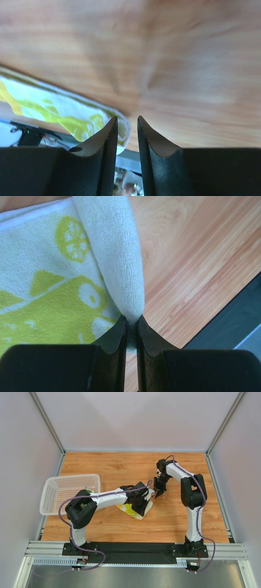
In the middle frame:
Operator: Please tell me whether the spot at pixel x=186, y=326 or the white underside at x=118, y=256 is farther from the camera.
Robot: the spot at pixel x=186, y=326
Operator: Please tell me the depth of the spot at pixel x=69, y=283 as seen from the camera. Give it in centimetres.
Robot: 13.5 cm
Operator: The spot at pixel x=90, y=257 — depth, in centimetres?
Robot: 13.1 cm
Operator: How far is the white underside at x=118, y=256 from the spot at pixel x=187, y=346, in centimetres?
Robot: 21.2 cm
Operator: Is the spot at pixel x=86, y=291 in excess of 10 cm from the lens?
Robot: yes
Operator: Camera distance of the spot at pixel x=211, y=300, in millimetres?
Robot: 231 mm
